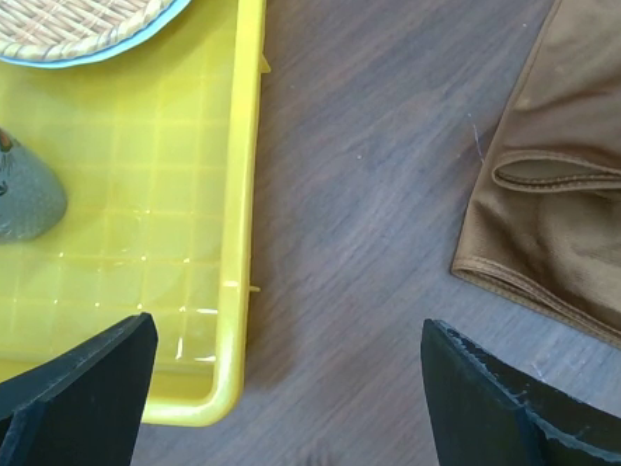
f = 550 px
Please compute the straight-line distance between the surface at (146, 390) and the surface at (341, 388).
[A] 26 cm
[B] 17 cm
B
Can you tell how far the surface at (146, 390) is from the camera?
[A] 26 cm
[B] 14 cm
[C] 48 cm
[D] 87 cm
B
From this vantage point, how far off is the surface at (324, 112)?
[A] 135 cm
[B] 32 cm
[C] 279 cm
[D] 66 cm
B
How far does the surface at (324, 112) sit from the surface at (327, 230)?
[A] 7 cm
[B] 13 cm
A
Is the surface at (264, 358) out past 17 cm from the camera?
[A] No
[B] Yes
B
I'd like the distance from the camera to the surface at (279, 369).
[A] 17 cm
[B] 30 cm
B
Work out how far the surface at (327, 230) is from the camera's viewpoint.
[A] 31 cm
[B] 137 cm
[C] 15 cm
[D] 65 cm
A
